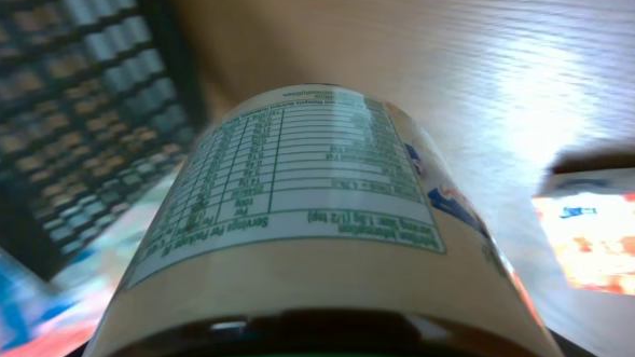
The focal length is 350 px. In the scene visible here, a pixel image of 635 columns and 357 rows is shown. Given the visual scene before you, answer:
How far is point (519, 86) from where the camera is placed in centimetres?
20.2

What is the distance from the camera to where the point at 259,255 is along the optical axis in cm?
5.4

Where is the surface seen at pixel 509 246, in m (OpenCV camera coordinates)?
(0.151, 0.053, 0.281)

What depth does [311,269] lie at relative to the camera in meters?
0.052

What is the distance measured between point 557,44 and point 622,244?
0.111 metres

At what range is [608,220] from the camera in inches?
7.44

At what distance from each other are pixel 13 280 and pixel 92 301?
0.217 m

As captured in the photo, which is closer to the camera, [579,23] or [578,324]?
[579,23]

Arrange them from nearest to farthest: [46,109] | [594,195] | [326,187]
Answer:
[326,187], [594,195], [46,109]

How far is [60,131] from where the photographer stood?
324mm

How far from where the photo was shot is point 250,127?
0.266 feet

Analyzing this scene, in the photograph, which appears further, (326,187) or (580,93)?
(580,93)

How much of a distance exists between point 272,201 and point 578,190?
202mm

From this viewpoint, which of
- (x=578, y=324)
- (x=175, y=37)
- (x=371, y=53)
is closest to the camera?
(x=371, y=53)

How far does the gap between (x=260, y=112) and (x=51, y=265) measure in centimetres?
39.2

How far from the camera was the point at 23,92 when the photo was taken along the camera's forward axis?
0.290 meters

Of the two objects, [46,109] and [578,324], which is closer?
[578,324]

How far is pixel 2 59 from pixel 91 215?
0.569ft

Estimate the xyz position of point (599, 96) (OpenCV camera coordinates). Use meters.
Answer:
(0.143, -0.042, 0.180)

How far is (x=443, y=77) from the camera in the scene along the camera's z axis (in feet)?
0.749

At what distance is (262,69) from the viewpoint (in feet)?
1.149

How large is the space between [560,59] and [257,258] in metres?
0.199

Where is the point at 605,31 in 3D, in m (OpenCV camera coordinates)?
(0.132, -0.067, 0.163)
